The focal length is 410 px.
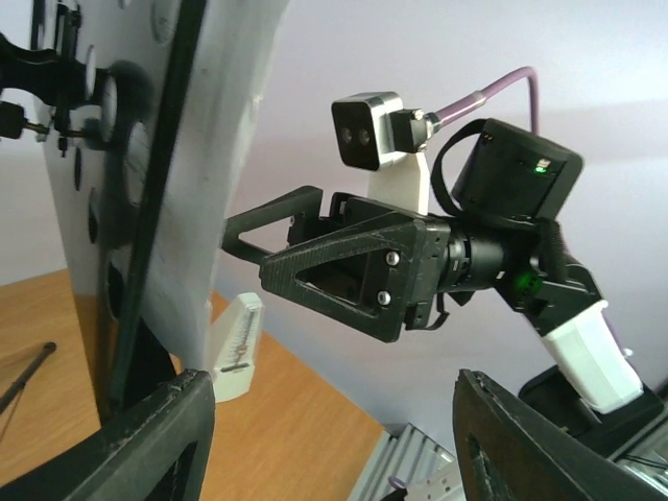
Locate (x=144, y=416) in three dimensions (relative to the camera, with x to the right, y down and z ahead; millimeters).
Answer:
(-32, 30, 71)

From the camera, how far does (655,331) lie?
2.119 feet

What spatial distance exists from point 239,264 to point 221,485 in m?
0.495

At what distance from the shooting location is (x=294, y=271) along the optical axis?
0.610ft

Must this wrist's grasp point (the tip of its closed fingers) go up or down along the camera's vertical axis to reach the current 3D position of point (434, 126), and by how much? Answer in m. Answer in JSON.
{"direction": "up", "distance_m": 0.103}

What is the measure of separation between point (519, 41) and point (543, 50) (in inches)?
1.54

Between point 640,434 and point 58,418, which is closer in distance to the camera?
point 640,434

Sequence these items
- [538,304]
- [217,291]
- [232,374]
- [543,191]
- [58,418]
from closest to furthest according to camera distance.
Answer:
[543,191]
[538,304]
[58,418]
[232,374]
[217,291]

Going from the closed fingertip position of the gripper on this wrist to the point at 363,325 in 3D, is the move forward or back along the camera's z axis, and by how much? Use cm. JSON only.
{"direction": "forward", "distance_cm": 10.7}

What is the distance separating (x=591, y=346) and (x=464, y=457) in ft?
0.973

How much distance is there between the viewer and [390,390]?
2.913ft

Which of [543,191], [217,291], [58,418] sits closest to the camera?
[543,191]

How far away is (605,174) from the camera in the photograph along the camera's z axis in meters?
0.626

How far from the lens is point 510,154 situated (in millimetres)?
253

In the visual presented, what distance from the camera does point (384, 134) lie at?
0.730 ft

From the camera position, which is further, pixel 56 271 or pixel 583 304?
pixel 56 271

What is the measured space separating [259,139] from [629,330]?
0.774 meters

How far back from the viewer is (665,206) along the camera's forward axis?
0.603m

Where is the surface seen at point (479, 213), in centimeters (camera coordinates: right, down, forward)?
(9.8, -2.2, 26.9)

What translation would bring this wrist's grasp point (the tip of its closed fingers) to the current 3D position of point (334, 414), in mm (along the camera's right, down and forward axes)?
(7, 304, 725)

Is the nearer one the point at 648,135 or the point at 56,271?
the point at 648,135

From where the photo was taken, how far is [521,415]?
71 mm

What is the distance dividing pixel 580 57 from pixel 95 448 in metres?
0.748

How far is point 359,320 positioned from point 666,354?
0.700 m

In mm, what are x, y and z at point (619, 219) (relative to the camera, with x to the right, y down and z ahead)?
(451, -43, 631)

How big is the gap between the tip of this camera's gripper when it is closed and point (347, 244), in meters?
0.103

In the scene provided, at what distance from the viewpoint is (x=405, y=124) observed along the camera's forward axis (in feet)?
0.718
